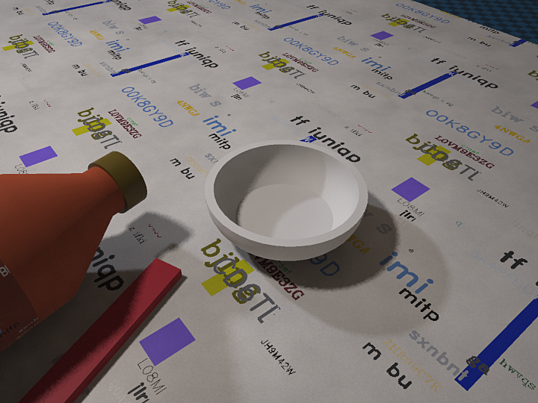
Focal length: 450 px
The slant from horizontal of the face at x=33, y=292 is 83°.
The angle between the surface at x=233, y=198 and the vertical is 47°.
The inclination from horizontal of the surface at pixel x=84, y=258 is 86°.
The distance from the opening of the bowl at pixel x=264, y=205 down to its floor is 22 millimeters.
